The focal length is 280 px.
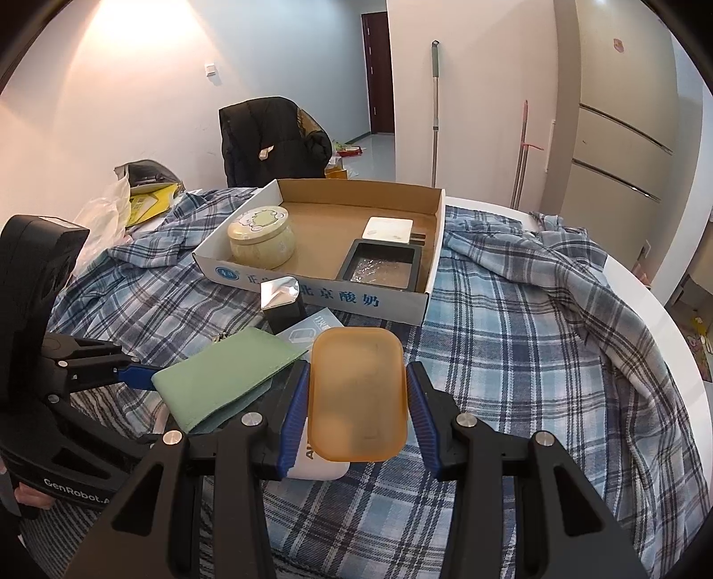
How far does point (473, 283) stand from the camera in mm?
249

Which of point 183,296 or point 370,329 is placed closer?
point 370,329

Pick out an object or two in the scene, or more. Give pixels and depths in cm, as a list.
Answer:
- orange translucent tray (358, 394): 10.9 cm
- black jacket (271, 137): 124.9 cm

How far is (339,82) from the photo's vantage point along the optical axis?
269.2cm

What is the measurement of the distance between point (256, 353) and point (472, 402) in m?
0.151

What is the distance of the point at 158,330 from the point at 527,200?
175.3 cm

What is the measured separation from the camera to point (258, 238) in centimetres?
24.9

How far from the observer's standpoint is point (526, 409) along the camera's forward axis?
0.154 meters

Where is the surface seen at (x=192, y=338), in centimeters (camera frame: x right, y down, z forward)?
(-15.4, 3.9, 22.5)

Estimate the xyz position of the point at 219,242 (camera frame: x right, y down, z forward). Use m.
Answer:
(-0.156, -0.063, 0.285)

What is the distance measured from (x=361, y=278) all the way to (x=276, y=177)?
135.9cm

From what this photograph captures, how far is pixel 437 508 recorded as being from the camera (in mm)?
118

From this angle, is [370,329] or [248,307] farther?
[248,307]

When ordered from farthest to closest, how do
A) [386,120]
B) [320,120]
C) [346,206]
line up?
1. [386,120]
2. [320,120]
3. [346,206]

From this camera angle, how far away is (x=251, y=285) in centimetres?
25.1

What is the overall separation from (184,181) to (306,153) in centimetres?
92.3

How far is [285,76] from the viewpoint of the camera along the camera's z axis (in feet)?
6.322

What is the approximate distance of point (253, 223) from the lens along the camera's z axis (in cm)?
26.1
